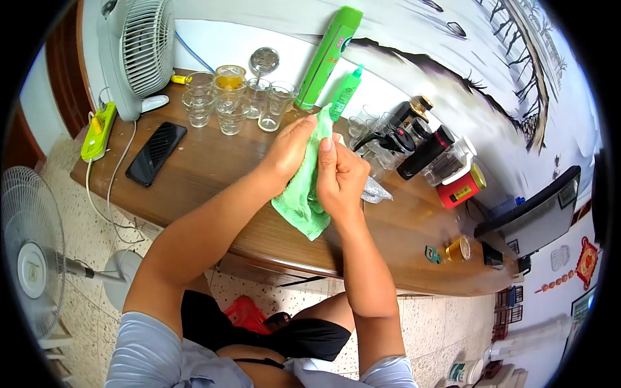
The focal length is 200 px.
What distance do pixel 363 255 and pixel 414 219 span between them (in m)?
0.333

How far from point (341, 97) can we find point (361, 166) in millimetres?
342

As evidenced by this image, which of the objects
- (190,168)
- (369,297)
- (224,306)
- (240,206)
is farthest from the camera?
(224,306)

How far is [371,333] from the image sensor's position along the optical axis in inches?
11.32

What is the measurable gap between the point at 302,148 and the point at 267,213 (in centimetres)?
15.1

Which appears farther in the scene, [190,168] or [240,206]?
[190,168]

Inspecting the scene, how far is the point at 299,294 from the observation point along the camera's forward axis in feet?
3.539

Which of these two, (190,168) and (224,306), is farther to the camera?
(224,306)

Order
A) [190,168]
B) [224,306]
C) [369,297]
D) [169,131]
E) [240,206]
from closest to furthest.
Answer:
[240,206] < [369,297] < [190,168] < [169,131] < [224,306]

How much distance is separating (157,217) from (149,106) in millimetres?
294

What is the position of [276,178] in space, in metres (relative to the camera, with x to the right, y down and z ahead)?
(-0.040, -0.028, 0.277)

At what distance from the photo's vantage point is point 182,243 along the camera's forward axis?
0.234 m

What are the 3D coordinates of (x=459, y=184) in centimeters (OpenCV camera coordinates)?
(53.6, -4.8, 53.4)

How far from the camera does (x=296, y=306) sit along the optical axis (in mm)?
1044

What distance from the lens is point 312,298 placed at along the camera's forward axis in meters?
1.102

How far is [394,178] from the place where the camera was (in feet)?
1.831

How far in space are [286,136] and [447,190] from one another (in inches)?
24.83

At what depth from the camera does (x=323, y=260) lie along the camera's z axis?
364 mm

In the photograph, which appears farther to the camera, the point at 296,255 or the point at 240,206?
the point at 296,255

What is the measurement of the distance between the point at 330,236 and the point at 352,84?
400 mm

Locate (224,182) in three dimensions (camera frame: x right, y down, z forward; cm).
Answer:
(-15.4, -3.0, 35.7)

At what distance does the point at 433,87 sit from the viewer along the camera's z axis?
1.454 feet

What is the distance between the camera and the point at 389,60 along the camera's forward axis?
41.4cm
